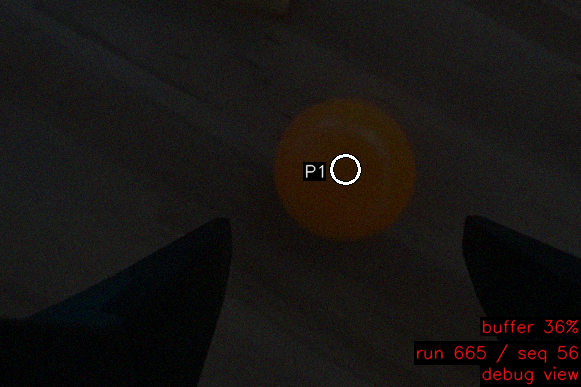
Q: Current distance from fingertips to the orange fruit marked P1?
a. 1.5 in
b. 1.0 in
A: a
